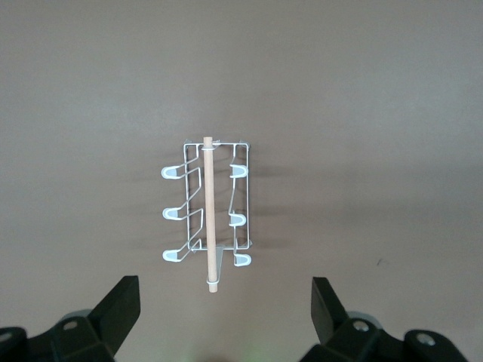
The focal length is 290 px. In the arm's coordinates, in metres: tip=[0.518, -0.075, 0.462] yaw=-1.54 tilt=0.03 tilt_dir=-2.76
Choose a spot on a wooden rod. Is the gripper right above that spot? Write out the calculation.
Wooden rod: at (207, 139)
Spot straight below the gripper: (237, 188)
Offset right in the image ≈ -0.039 m
Offset up in the image ≈ 0.097 m
Image right, in the arm's axes = (cos(yaw), sin(yaw)) = (cos(-1.54), sin(-1.54)) = (0.031, -1.000)
Image up, in the arm's axes = (-sin(yaw), cos(yaw)) = (1.000, 0.031)
Move = offset right × image right + offset up × image up = -0.039 × (0.031, -1.000) + 0.097 × (1.000, 0.031) = (0.096, 0.042) m
Target = tip + move = (0.518, -0.075) + (0.096, 0.042) = (0.614, -0.033) m
Distance to move = √(0.096² + 0.042²) = 0.105 m
Lined up (within 0.02 m)? 0.105 ≥ 0.02, so no
